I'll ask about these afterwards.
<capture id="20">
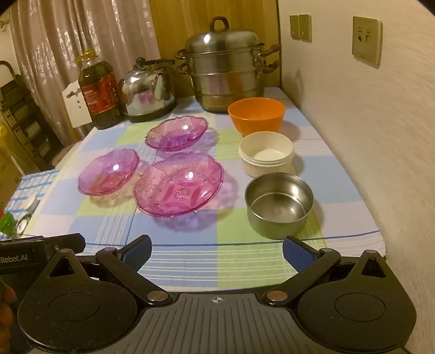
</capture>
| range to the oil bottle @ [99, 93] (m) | 0.645 |
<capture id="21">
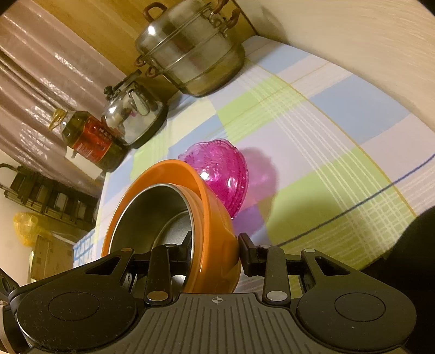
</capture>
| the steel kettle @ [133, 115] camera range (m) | 0.623 |
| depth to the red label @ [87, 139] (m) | 0.642 |
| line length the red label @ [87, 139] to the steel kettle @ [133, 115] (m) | 0.215 |
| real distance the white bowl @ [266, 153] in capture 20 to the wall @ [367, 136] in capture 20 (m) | 0.235 |
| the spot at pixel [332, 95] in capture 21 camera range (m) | 0.312 |
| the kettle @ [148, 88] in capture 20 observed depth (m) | 0.650 |
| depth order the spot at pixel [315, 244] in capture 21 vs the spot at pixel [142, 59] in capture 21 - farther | spot at pixel [142, 59] in capture 21 |
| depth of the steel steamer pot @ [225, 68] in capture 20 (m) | 0.542 |
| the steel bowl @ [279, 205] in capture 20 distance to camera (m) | 0.341 |
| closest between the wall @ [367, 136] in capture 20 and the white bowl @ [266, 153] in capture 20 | wall |
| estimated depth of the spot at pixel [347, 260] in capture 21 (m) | 0.198 |
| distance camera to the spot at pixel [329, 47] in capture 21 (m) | 0.298 |
